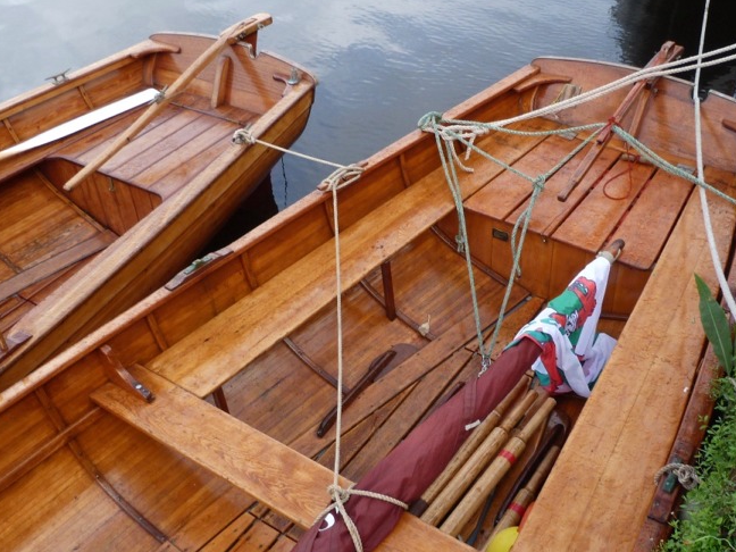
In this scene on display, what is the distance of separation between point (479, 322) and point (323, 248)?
1.10m

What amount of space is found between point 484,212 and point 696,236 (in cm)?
133

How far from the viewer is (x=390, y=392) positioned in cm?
404

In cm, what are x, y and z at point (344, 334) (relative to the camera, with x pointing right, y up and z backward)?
(-14, -37, -444)

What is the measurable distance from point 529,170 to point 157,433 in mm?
3175

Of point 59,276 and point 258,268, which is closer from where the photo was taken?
point 258,268

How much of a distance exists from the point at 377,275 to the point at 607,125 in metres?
1.87

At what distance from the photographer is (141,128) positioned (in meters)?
6.00

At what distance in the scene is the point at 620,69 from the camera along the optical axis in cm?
528

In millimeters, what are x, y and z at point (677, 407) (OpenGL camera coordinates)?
(1326, -560, -2880)

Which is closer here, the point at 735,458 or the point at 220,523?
the point at 735,458

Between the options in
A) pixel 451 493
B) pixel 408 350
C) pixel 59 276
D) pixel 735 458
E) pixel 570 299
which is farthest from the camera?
pixel 59 276

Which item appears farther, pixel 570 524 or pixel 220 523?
pixel 220 523

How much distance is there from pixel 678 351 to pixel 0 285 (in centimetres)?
493

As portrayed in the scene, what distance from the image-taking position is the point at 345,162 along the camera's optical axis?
9.27 metres

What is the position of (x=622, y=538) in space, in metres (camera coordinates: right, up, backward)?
(0.93, -0.96, -2.43)

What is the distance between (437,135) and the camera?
4.70 metres

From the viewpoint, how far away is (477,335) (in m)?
4.36

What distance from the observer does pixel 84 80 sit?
689 cm

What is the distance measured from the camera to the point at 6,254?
589 cm

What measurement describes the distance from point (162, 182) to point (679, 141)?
4.07 metres

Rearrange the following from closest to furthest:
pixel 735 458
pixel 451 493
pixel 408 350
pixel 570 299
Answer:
pixel 735 458 < pixel 451 493 < pixel 570 299 < pixel 408 350

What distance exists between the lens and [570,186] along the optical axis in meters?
4.68
